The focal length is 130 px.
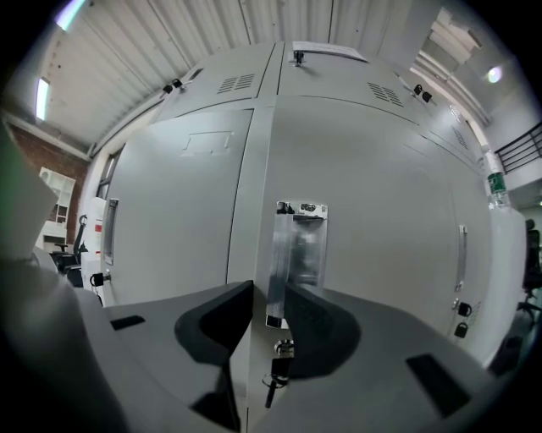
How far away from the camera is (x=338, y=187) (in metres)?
0.11

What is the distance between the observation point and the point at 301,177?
121mm

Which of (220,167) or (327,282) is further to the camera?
(220,167)

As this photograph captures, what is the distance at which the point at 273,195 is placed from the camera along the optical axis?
12.2cm

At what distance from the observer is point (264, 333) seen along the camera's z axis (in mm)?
112

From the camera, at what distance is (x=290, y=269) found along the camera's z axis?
4.51 inches

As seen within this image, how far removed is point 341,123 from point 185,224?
222 mm

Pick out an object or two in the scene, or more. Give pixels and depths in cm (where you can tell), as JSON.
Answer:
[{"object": "pale grey metal locker door", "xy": [381, 211], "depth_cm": 10.4}, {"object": "small dark key", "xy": [274, 373]}, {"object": "silvery recessed pull handle", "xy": [297, 245], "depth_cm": 10.5}]

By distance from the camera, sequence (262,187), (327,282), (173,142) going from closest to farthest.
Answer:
(327,282) → (262,187) → (173,142)

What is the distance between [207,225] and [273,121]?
5.83 inches

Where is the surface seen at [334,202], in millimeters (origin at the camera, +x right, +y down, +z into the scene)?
(60, -15, 111)

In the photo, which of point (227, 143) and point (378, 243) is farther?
point (227, 143)

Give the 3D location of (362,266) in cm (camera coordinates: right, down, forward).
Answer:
(8.3, 4.4, 9.8)

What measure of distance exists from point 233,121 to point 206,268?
0.612 feet

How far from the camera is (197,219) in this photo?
12.7 cm

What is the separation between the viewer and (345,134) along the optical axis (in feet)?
0.40

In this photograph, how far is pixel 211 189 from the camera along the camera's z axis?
0.13 metres

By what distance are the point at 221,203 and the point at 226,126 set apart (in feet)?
0.36
